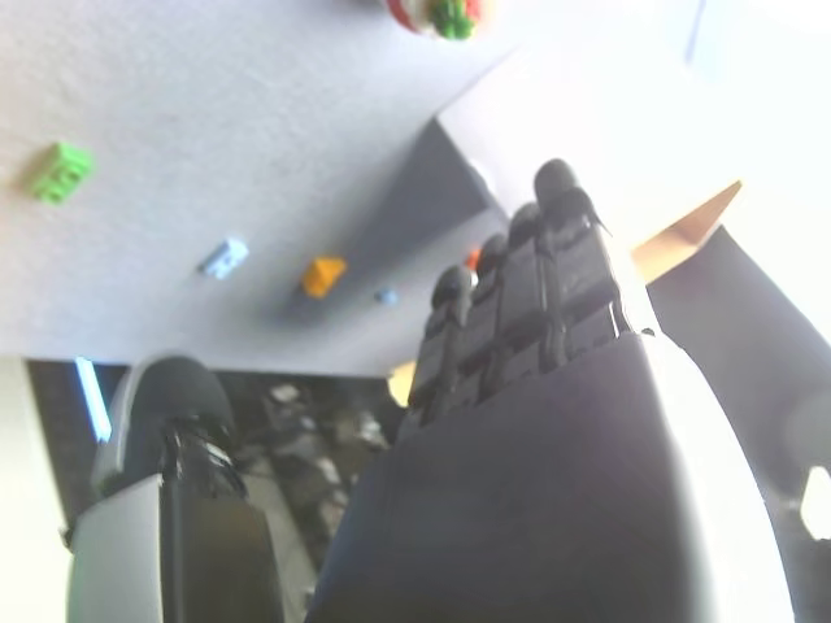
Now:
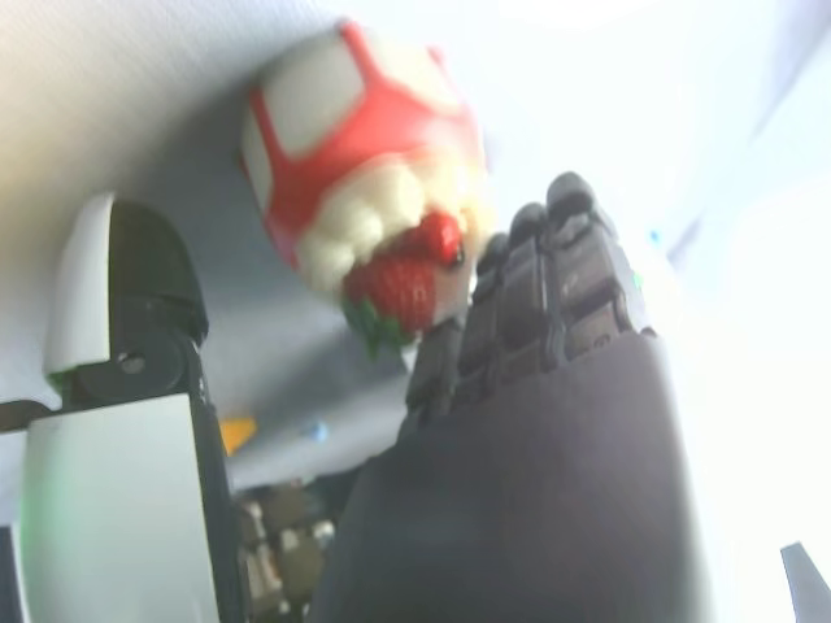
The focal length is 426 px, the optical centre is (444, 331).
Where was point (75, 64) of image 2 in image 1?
out of view
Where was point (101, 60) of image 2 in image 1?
out of view
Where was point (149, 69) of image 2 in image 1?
out of view
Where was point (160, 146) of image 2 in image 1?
out of view
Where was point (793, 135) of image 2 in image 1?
out of view
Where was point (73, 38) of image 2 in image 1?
out of view
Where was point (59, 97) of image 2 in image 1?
out of view
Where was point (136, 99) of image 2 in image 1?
out of view
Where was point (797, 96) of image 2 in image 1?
out of view
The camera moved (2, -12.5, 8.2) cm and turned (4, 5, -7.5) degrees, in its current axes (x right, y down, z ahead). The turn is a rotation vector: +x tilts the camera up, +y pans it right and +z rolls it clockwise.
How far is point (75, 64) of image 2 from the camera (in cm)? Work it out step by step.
In image 1: out of view, so can't triangulate
Depth by eye ≈ 8.7 cm
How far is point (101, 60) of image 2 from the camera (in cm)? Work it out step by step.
In image 1: out of view, so can't triangulate
Depth by eye ≈ 8.9 cm
